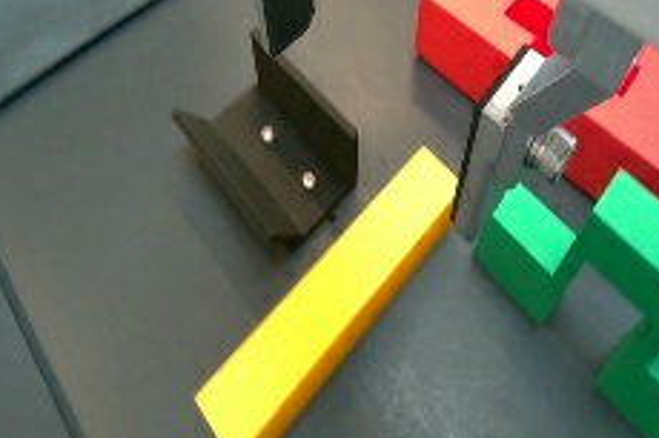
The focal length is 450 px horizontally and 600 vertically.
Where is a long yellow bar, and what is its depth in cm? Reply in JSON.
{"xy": [265, 385], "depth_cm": 25.7}
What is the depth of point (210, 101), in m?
0.400
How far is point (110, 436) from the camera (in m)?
0.280
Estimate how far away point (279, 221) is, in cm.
32.1
